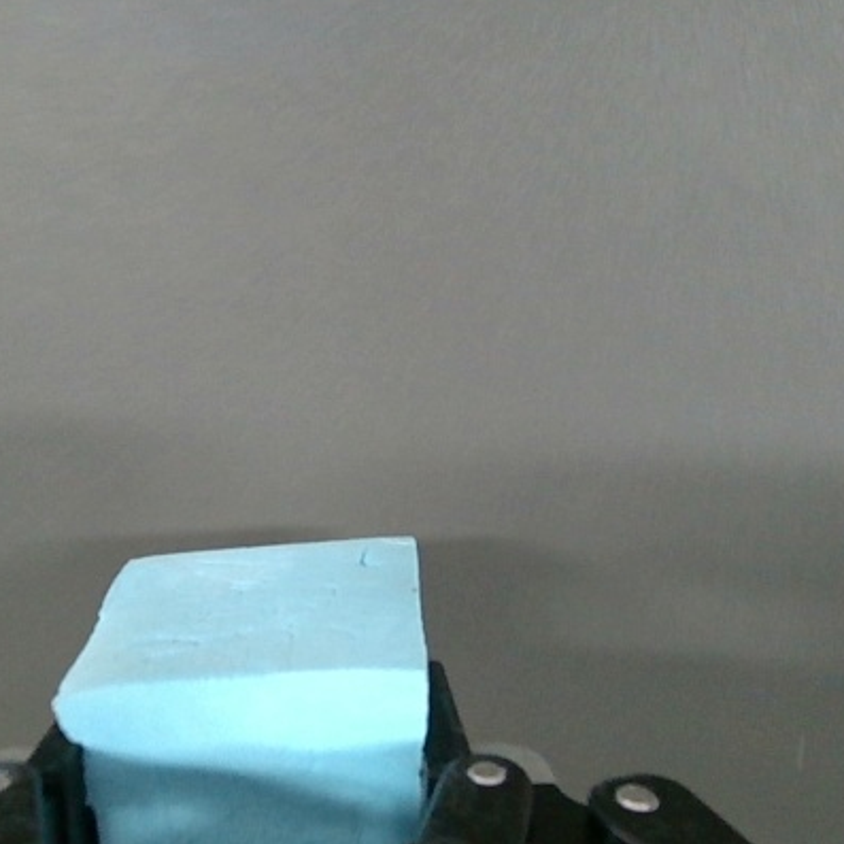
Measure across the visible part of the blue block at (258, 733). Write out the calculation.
Actual span ~ 5.6 cm
Edges: (66, 733), (424, 733)
Span in pixels = 424 - 66 = 358 px
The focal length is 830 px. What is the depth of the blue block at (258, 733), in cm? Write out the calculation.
Distance = focal length * actual span / span in pixels = 830 * 5.6 / 358 = 13.0 cm
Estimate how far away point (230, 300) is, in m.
0.209
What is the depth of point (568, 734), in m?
0.225
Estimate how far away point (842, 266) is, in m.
0.200
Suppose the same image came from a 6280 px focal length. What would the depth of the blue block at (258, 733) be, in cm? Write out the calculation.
Distance = focal length * actual span / span in pixels = 6280 * 5.6 / 358 = 98.2 cm
